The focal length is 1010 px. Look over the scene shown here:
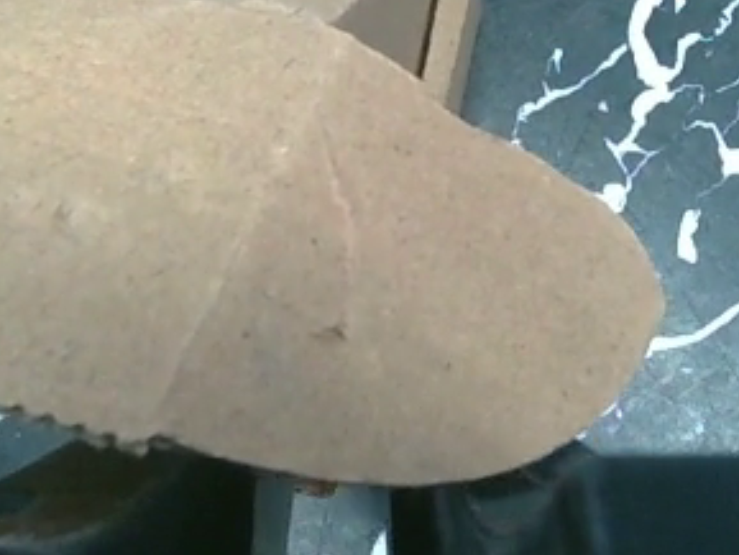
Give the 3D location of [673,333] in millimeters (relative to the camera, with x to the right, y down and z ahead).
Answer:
(65, 12, 214)

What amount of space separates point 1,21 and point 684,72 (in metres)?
0.16

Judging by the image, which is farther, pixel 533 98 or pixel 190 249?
pixel 533 98

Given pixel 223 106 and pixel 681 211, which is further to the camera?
pixel 681 211

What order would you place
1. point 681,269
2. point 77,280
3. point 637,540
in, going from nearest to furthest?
point 637,540
point 77,280
point 681,269

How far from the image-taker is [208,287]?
0.256 feet

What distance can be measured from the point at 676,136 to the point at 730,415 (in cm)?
6.0

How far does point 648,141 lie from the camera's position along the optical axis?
0.708 ft

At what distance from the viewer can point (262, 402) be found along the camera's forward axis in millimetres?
71

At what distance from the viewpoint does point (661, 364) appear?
21.4 cm

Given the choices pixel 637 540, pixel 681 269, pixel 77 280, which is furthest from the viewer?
pixel 681 269

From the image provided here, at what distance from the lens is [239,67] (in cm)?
8.6

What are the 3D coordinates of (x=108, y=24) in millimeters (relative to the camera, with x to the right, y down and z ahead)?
(-23, -23, 90)

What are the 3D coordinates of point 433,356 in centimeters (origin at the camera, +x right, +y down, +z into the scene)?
(0.5, 0.6, 7.6)

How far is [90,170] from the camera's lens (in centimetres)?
8.4

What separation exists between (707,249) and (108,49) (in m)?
0.16

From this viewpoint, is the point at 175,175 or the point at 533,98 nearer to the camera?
the point at 175,175

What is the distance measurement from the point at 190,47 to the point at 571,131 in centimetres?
14.4

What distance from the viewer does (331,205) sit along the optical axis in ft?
0.26

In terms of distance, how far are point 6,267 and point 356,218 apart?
0.03m

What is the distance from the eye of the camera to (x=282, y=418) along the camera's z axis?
0.07 metres

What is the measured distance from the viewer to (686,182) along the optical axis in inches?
8.45

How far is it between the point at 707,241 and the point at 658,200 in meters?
0.01
